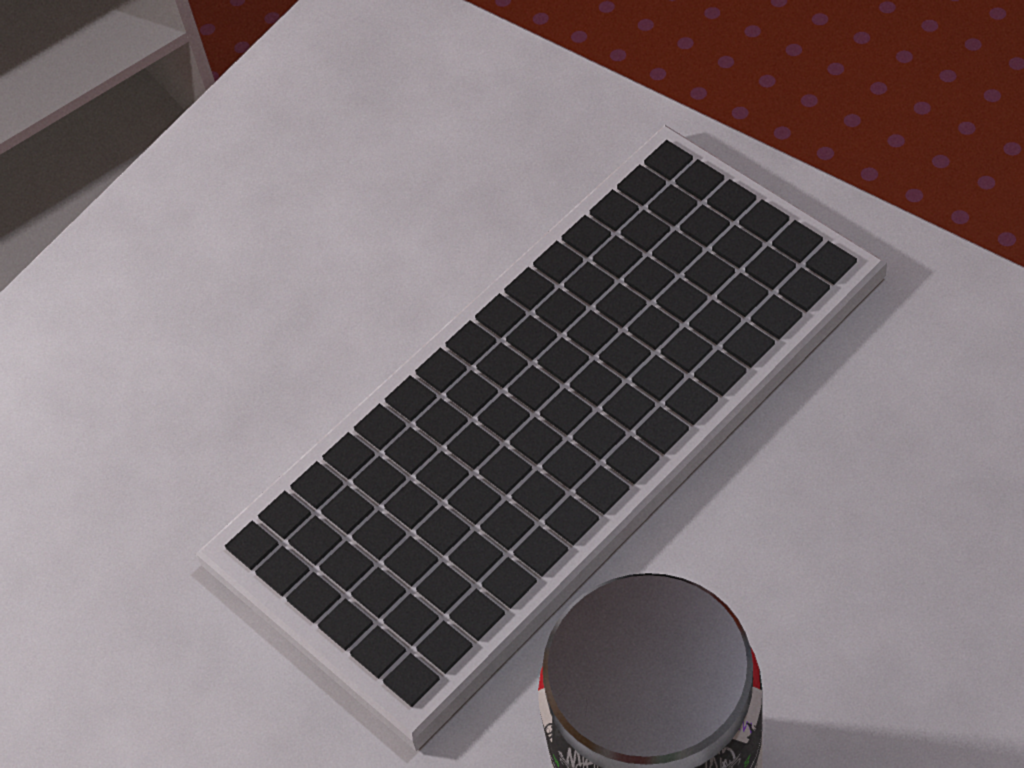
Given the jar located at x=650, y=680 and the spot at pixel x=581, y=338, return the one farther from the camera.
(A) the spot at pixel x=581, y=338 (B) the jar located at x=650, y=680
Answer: A
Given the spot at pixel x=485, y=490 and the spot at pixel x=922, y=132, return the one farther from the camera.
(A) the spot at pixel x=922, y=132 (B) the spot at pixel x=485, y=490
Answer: A
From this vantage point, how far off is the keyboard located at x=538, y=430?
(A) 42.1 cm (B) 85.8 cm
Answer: B
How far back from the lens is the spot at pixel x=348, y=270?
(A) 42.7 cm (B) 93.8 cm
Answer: B
